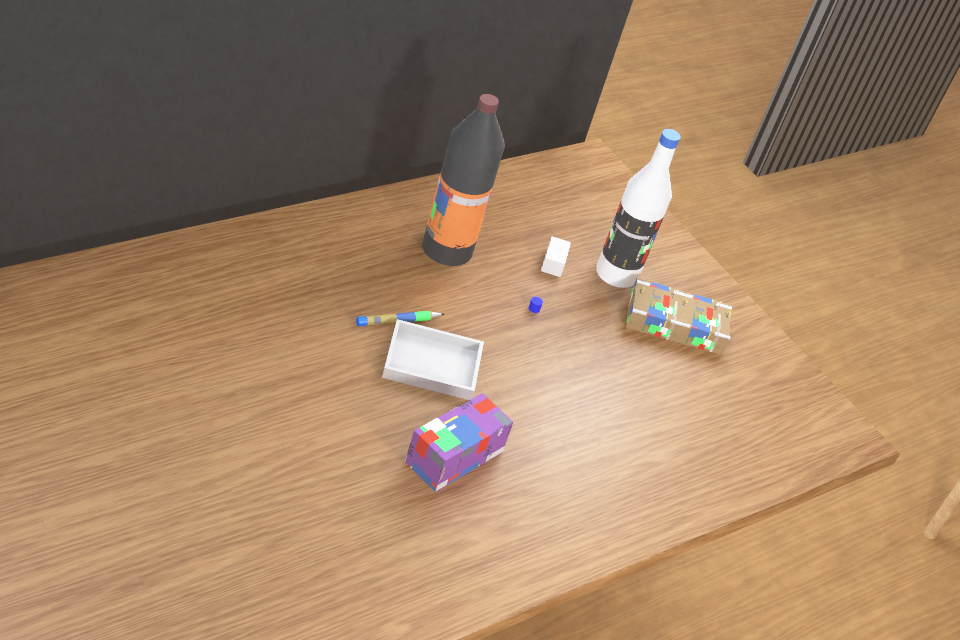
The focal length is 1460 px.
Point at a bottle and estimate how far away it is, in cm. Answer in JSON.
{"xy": [465, 185], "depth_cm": 232.9}
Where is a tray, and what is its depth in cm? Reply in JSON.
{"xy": [433, 360], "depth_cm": 227.0}
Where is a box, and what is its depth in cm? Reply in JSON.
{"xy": [458, 441], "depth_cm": 206.8}
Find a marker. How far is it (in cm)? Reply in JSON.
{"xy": [394, 318], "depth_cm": 230.4}
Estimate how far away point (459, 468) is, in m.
2.09
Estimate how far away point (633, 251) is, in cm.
244.9
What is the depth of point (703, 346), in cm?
243.1
